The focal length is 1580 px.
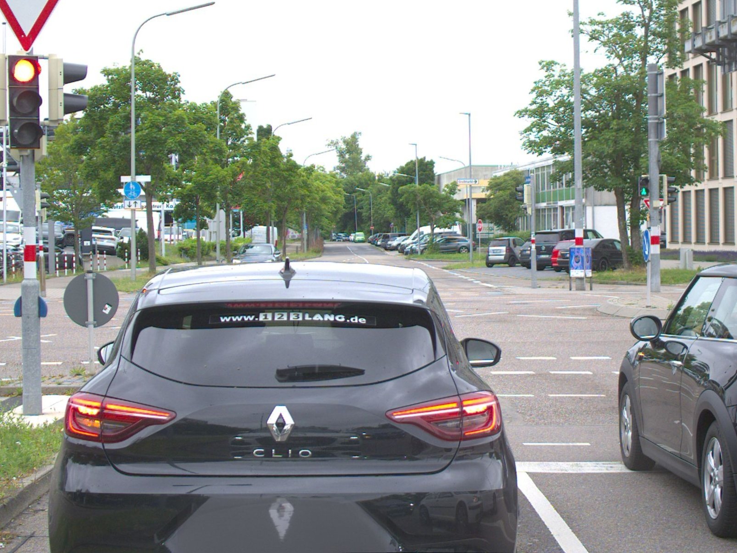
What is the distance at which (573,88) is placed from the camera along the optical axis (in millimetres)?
56343

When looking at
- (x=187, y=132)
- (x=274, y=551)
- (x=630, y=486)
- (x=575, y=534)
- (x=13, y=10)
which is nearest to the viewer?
(x=274, y=551)

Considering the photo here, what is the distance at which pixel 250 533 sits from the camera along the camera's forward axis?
531cm

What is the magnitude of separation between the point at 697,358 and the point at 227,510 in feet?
10.7

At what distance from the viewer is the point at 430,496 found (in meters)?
5.39

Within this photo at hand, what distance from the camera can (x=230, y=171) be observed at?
67486 millimetres

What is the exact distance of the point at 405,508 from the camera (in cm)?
531

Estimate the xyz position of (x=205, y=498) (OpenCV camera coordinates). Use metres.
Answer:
(-0.55, 0.74, 5.30)

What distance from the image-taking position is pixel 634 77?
56.8 meters

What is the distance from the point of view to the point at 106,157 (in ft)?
189

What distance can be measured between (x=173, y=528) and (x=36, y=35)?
913 cm

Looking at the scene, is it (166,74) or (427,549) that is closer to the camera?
(427,549)

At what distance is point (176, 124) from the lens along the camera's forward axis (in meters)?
54.5

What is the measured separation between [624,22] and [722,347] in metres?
52.9

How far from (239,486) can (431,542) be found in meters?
0.67

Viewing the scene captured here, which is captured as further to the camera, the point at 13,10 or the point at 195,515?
the point at 13,10

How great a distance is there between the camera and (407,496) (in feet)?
17.7

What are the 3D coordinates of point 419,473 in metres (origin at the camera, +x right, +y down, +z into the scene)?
(0.17, 0.66, 5.32)

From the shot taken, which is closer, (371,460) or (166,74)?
(371,460)

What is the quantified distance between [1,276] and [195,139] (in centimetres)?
832

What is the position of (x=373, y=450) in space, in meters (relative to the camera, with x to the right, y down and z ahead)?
(0.02, 0.58, 5.34)

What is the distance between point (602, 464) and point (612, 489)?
1.21 meters

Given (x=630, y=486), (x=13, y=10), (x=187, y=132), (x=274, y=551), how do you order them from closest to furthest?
1. (x=274, y=551)
2. (x=630, y=486)
3. (x=13, y=10)
4. (x=187, y=132)
